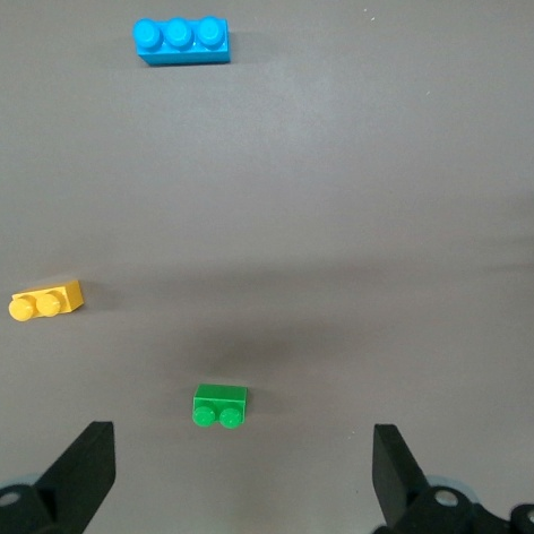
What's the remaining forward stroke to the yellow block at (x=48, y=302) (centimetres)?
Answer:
32.1 cm.
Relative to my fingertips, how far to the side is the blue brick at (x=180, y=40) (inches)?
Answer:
3.3 in left.
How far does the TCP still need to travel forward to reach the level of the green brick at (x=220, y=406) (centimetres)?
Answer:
35.3 cm.
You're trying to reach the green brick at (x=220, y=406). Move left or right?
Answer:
Left.
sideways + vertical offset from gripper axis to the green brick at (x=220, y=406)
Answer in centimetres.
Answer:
5.5 cm left / 13.7 cm down.
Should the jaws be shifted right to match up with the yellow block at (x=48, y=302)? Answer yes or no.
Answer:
No.
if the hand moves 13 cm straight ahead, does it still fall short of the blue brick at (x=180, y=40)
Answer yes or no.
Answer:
Yes.
